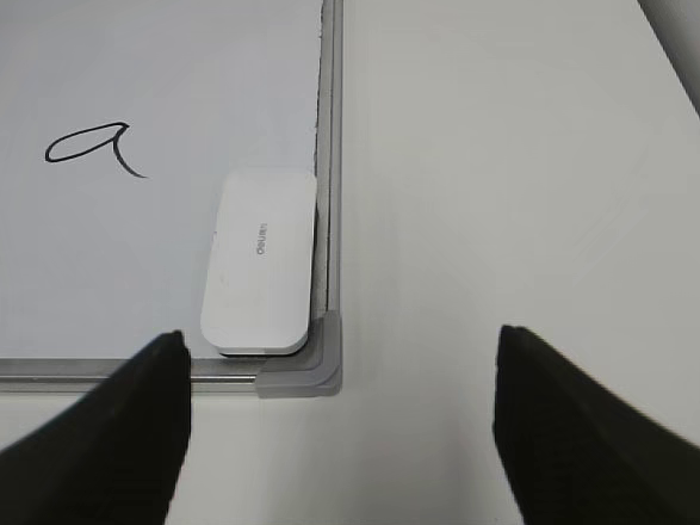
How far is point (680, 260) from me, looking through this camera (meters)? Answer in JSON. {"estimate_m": 0.371}
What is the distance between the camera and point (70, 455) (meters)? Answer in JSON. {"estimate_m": 0.075}
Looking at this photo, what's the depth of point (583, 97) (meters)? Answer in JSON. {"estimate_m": 0.457}
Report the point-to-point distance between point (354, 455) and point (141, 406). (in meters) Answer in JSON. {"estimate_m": 0.234}
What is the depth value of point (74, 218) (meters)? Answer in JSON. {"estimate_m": 0.394}
